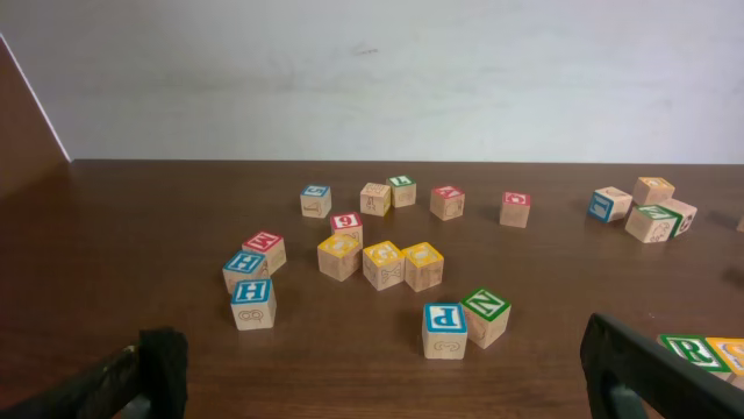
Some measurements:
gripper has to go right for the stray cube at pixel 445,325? Yep
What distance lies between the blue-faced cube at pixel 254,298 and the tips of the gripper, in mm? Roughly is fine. 235 mm
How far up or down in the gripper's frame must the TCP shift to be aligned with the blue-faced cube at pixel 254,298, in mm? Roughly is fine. Down by 127 mm
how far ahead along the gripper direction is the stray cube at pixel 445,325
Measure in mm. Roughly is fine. 144 mm
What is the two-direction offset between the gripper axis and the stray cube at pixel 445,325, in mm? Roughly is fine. Right by 55 mm, down by 128 mm
